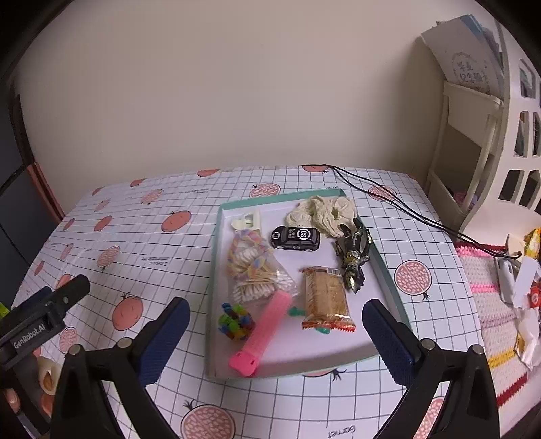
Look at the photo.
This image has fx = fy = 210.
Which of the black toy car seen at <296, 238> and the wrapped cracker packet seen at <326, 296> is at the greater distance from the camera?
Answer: The black toy car.
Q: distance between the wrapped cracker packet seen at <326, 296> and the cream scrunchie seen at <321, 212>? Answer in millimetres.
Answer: Around 137 millimetres.
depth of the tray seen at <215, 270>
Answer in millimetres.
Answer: Around 297 millimetres.
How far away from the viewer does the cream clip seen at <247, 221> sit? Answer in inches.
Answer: Around 13.3 inches.
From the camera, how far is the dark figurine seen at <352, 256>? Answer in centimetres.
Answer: Around 25.9 centimetres.
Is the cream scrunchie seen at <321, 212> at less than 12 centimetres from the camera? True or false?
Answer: False.
